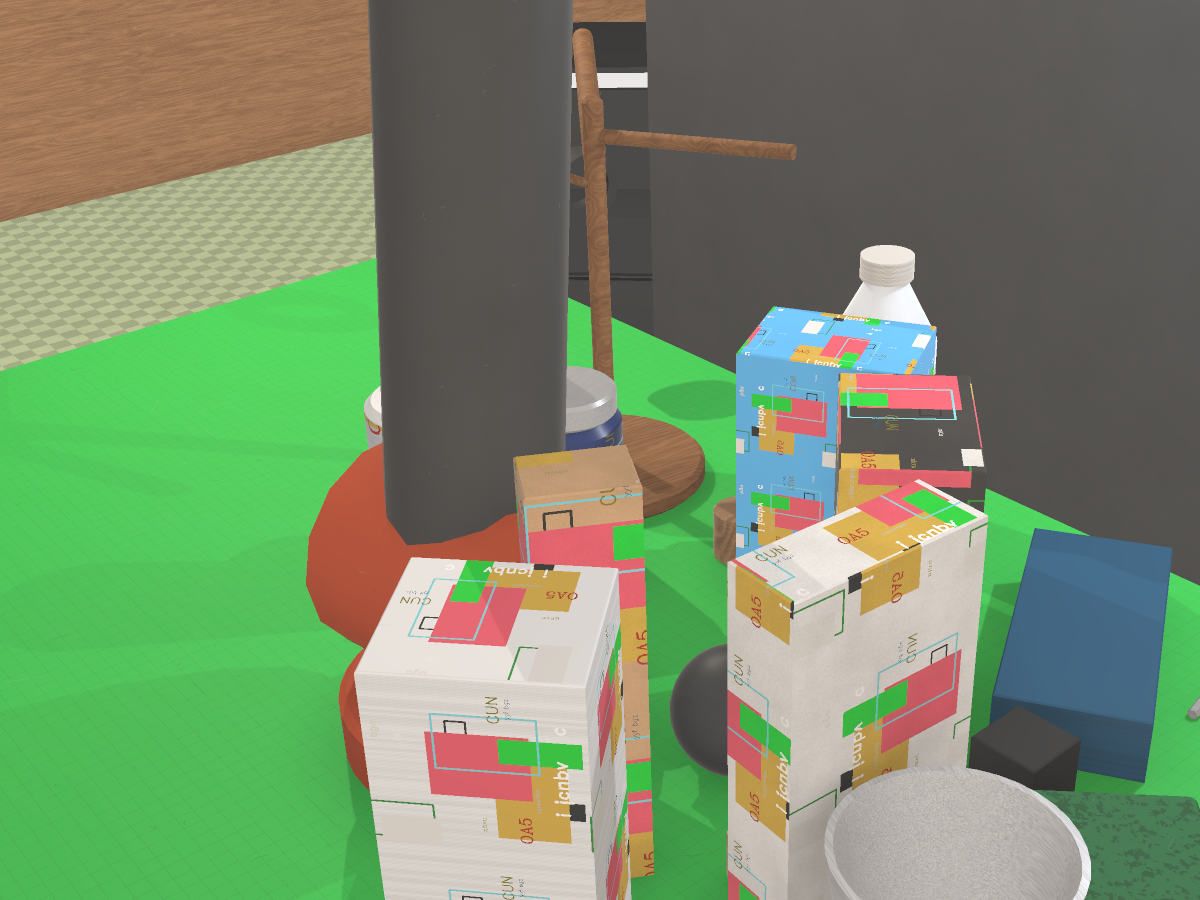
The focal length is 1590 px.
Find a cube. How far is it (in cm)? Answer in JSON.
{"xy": [1027, 751], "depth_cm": 70.4}
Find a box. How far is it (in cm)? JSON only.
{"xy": [1089, 645], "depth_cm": 77.1}
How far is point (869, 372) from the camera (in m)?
0.780
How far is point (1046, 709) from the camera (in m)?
0.733
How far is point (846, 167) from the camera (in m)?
1.337
